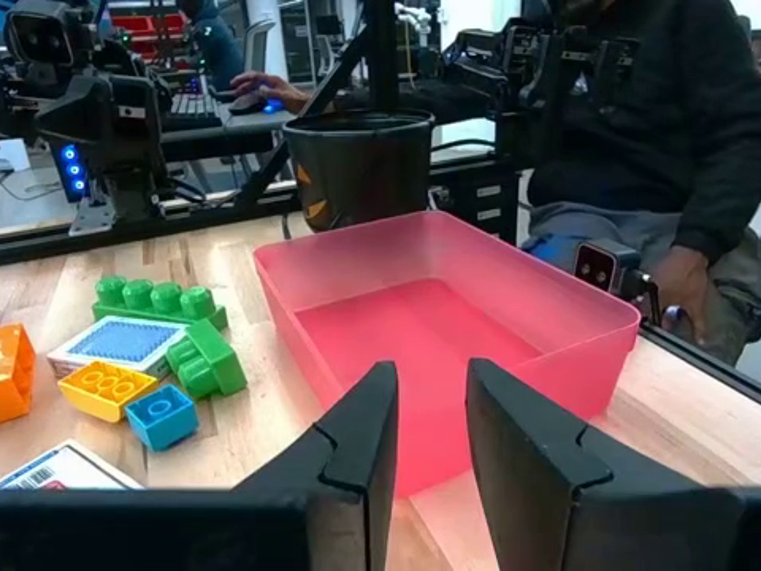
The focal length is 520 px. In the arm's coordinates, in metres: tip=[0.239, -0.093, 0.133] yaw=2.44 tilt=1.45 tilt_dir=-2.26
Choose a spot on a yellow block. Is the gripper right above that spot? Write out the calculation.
Yellow block: at (102, 387)
Where the gripper would land: below the image
Offset right in the image ≈ -0.213 m
Offset up in the image ≈ 0.190 m
Image right, in the arm's axes = (cos(yaw), sin(yaw)) = (cos(2.44), sin(2.44)) = (-0.764, 0.645)
Image up, in the arm's axes = (-sin(yaw), cos(yaw)) = (-0.645, -0.764)
Move = offset right × image right + offset up × image up = -0.213 × (-0.764, 0.645) + 0.190 × (-0.645, -0.764) = (0.040, -0.283) m
Target = tip + move = (0.239, -0.093) + (0.040, -0.283) = (0.279, -0.376) m
Length of the move = √(0.040² + (-0.283)²) = 0.286 m
Lined up (within 0.02 m)? 0.286 ≥ 0.02, so no
